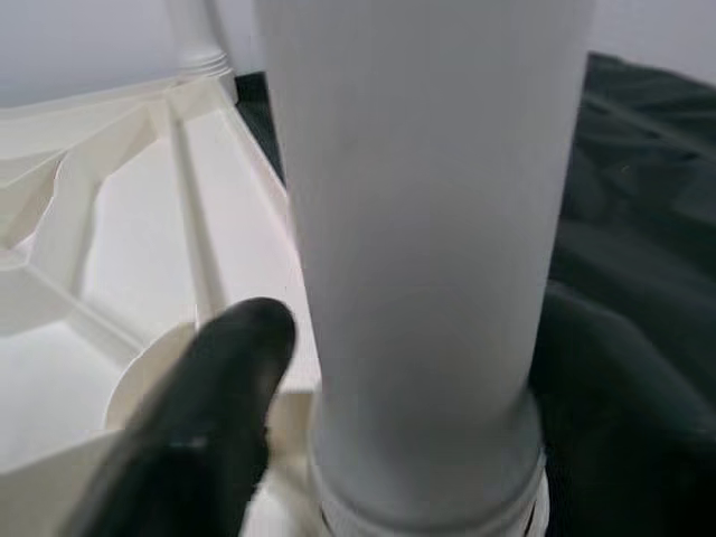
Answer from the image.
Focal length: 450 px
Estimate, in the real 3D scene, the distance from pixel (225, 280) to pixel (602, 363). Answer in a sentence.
They're about 0.225 meters apart.
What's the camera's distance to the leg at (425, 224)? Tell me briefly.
About 0.054 meters.
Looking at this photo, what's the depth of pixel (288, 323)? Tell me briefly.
Maybe 0.083 meters.
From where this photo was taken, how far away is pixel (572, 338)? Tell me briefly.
Close to 0.070 meters.
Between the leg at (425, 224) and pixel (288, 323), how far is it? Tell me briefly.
0.039 meters or so.
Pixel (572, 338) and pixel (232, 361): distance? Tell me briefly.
Looks like 0.052 meters.
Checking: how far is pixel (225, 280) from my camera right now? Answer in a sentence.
That's 0.260 meters.
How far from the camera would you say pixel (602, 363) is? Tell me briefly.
Around 0.064 meters.
